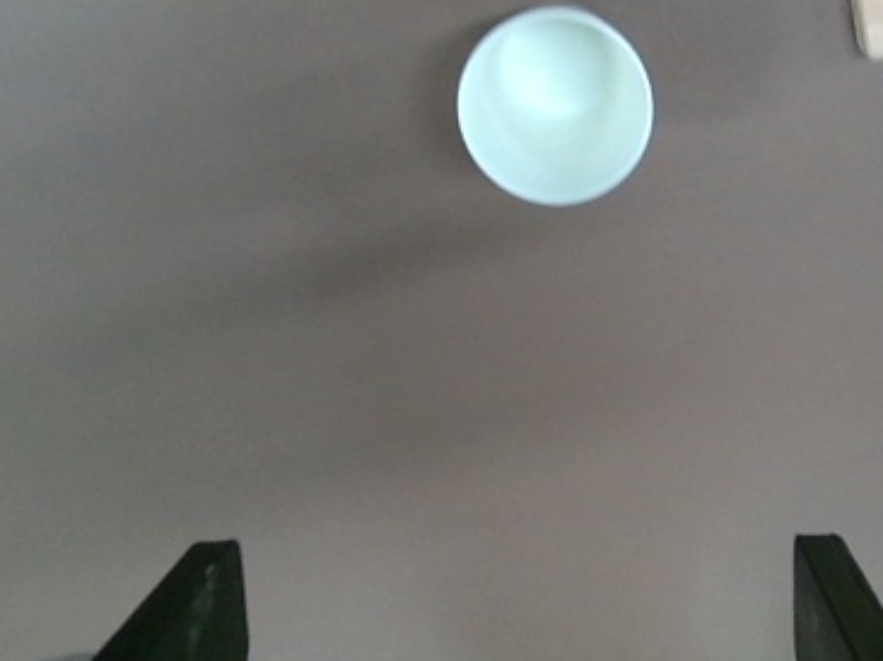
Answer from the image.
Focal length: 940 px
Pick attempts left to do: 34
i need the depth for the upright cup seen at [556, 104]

Roughly 443 mm

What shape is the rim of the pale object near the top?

Round, nearly a circle

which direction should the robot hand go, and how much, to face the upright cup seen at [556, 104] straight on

Right: 2 mm, up: 77 mm

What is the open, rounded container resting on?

It is resting on a plain grey-brown surface.

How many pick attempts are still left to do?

34 pick attempts

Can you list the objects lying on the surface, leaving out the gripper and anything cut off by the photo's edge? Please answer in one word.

Cup

